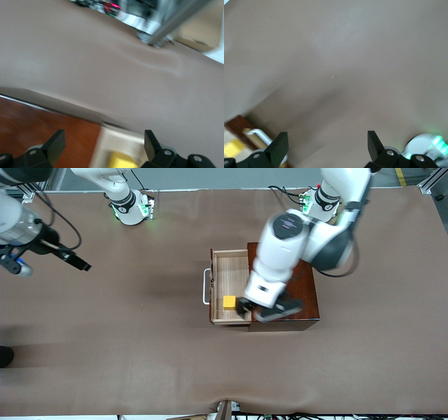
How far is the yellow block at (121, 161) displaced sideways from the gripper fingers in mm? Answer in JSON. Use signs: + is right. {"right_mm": 30}
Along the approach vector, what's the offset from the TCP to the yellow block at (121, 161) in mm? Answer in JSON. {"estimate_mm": 161}
